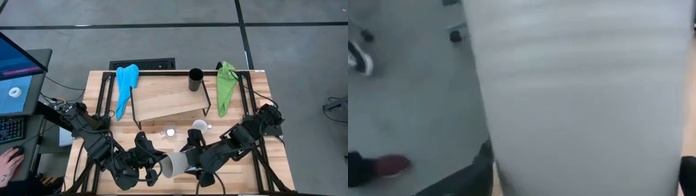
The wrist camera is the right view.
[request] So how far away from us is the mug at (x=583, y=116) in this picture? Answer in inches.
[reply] 3.2 in, roughly.
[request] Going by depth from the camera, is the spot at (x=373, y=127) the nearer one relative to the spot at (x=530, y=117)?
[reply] no
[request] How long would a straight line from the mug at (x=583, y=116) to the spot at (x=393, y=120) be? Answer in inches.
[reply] Just about 61.5 in.
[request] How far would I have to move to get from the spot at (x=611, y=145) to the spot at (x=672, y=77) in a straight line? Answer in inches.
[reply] approx 1.1 in
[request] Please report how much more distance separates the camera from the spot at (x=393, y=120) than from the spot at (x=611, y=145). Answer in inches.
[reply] About 55.9 in further away.
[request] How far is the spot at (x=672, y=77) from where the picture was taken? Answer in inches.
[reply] Depth: 3.3 in.
